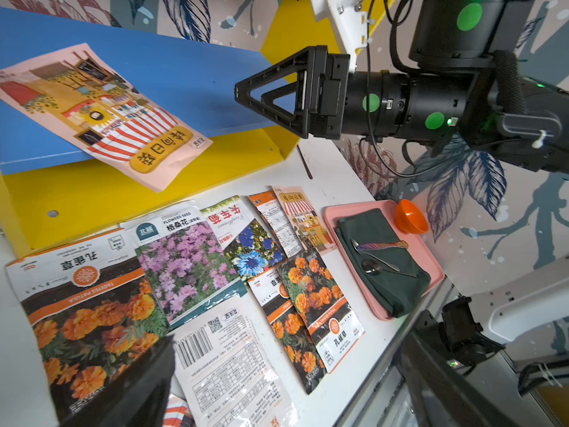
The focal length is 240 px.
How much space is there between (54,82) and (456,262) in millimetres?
926

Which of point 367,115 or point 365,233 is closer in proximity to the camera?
point 367,115

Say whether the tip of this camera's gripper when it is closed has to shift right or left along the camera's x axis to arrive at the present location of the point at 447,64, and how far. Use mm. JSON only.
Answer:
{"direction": "right", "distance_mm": 128}

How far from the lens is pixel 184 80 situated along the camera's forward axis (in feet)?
1.144

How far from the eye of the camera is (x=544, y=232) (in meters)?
0.571

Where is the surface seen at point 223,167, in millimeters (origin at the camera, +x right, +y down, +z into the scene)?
(-124, -88, 493)

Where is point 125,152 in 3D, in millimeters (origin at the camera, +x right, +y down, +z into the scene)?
(-155, -56, 236)

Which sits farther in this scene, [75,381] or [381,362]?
[381,362]

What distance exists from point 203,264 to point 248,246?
3.49 inches

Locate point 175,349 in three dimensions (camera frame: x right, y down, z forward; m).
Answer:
(-0.131, 0.153, 0.295)

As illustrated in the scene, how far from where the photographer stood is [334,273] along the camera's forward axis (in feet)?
1.653

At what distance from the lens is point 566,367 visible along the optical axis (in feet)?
1.850

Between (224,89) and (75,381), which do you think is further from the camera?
(224,89)

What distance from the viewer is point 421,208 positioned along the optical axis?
757 millimetres

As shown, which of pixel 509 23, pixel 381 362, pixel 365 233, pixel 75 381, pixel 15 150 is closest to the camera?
pixel 509 23

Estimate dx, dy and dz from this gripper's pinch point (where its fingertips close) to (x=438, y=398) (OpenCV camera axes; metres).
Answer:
(0.045, 0.004, -0.023)

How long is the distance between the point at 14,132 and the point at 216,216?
0.259 m

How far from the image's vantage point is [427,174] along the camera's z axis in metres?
0.726

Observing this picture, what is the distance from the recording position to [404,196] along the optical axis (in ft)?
2.587

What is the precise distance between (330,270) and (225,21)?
2.012 ft

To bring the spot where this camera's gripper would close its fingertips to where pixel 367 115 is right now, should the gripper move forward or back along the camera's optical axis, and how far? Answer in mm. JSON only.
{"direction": "forward", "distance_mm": 121}

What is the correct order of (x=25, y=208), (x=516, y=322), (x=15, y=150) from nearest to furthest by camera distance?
(x=15, y=150) → (x=25, y=208) → (x=516, y=322)

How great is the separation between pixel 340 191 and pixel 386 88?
1.609 ft

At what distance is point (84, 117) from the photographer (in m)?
0.232

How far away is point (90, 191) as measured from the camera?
0.336m

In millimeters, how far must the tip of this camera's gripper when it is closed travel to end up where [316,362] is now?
332

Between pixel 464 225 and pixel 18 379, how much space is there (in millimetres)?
899
